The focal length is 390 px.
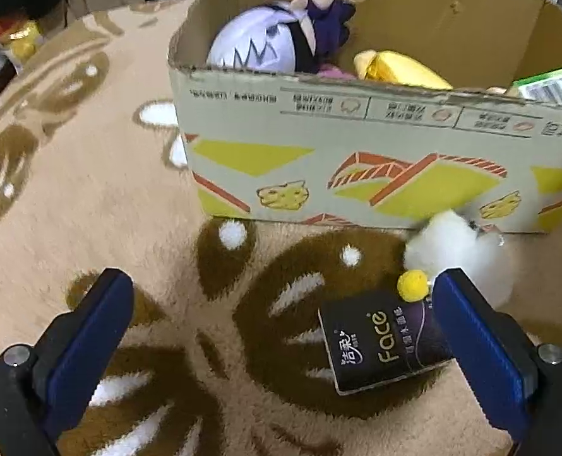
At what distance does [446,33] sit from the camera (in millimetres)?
245

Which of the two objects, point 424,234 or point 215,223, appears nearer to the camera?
point 424,234

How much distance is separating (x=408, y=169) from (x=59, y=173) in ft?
0.782

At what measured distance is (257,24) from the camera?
0.168 m

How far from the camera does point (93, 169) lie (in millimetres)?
254

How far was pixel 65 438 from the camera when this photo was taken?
0.548 ft

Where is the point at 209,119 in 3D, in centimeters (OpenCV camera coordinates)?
(-3.1, -4.6, 16.0)

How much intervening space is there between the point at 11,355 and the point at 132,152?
0.702 feet

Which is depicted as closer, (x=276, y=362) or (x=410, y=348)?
(x=410, y=348)

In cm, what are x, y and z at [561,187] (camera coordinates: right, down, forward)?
(15.9, -1.6, 18.0)

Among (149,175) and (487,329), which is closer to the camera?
(487,329)

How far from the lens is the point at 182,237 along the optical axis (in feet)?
0.736

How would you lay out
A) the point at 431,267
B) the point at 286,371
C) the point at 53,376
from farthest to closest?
the point at 286,371 → the point at 431,267 → the point at 53,376

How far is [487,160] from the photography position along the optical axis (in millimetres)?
166

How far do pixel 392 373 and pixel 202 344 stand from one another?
9.7cm

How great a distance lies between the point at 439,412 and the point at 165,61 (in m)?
0.339

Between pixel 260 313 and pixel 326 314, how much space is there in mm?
38

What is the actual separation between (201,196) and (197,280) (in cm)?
4.7

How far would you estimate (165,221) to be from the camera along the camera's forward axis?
0.756ft

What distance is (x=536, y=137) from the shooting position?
149 millimetres

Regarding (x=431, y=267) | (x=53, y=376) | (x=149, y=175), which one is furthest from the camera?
(x=149, y=175)

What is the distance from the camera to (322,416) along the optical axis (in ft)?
0.601

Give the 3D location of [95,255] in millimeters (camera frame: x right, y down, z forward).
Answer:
(-113, 20, 219)
